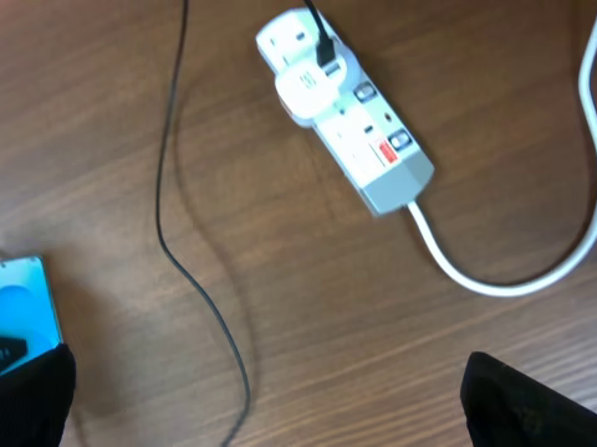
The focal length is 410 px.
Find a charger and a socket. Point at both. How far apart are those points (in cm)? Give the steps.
Charger: pixel (158, 212), depth ≈ 40.3 cm
Socket: pixel (353, 106), depth ≈ 36.3 cm
Gap across the image ≈ 21.0 cm
Depth gap = 40.3 − 36.3 = 4.0 cm
Total distance = √(gap across the image² + depth gap²) = √(21.0² + 4.0²) = 21.4 cm
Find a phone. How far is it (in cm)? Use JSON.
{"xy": [11, 304], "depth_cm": 40.2}
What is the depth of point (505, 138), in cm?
37.0
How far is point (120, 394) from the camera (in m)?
0.389
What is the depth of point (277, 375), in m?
0.373
